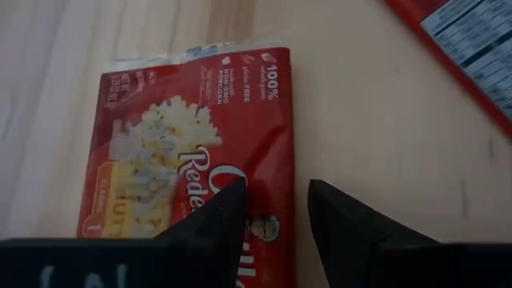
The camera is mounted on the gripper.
Operator: Sideways move to line up with the face-up popcorn bag seen at <196, 152>, please. (Unit: cm) Count right as positive.
Robot: -3.8
Operator: How far in front of the end effector tip, along its axis, is the face-up popcorn bag seen at <196, 152>, in cm?
Robot: 1.1
